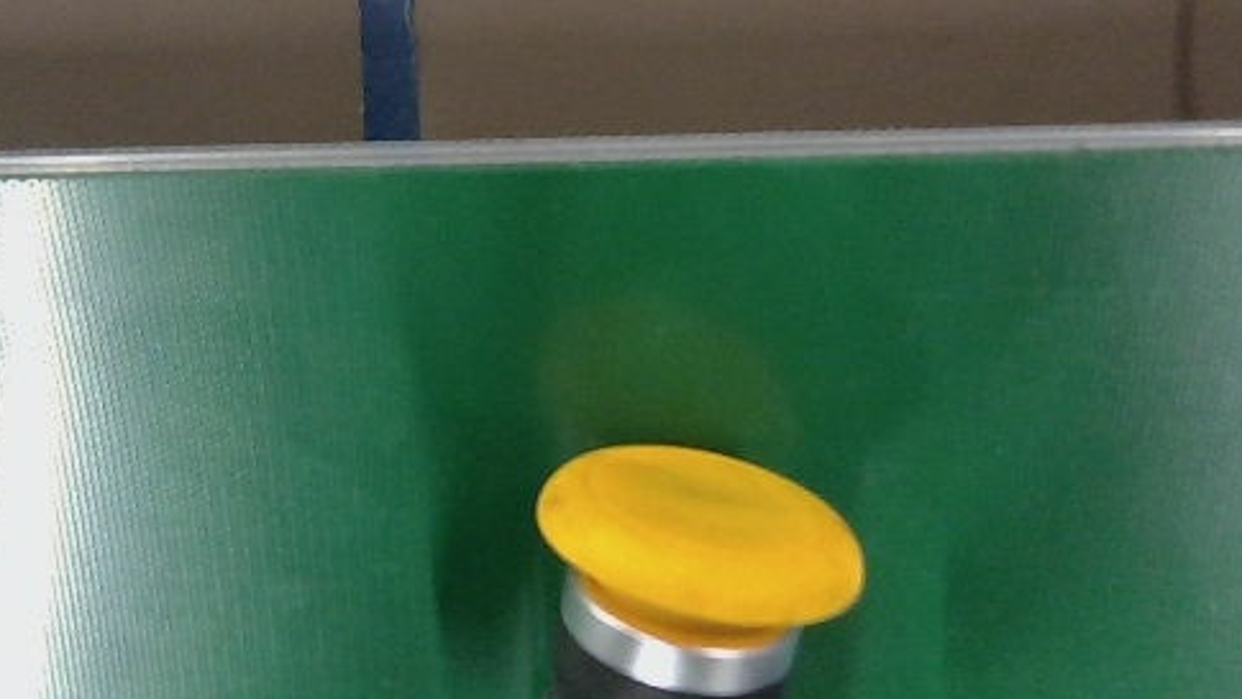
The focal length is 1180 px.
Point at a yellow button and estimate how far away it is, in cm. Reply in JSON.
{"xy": [697, 544], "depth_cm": 14.4}
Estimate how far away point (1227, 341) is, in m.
0.156
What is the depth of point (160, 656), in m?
0.169
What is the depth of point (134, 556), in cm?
16.5
